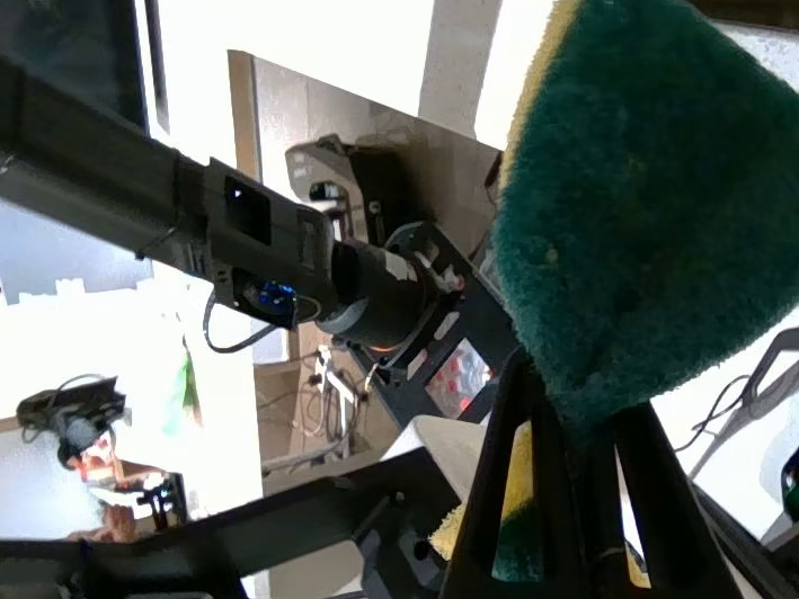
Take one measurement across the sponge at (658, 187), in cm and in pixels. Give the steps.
Real size ≈ 5.0 cm
Edges: (525, 347), (760, 65)
Size in pixels = √((760 − 525)² + (347 − 65)²) = 367 px
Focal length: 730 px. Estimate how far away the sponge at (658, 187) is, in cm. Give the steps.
Depth = focal length × real size ÷ size in pixels = 730 × 5.0 ÷ 367 = 9.9 cm
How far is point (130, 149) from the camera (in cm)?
41.5
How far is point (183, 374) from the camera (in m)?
1.567
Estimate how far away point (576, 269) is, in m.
0.101
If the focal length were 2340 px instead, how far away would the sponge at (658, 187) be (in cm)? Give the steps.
Depth = focal length × real size ÷ size in pixels = 2340 × 5.0 ÷ 367 = 31.9 cm
